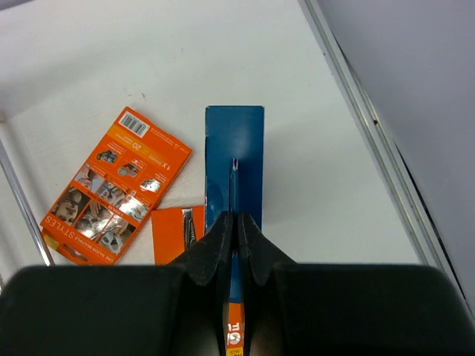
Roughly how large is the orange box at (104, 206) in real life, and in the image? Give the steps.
Real size: about 19.2 cm
Opposite edges: (68, 257), (159, 129)
Size in pixels = sqrt((159 - 68)^2 + (257 - 129)^2) = 157 px
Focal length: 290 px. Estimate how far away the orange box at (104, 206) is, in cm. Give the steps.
Distance from the camera = focal length * real size / size in pixels = 290 * 19.2 / 157 = 35.5 cm
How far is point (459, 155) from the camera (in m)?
0.354
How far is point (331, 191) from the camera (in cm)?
40.5
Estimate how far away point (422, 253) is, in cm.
41.6
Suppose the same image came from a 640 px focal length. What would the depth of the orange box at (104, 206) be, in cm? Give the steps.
Distance from the camera = focal length * real size / size in pixels = 640 * 19.2 / 157 = 78.3 cm
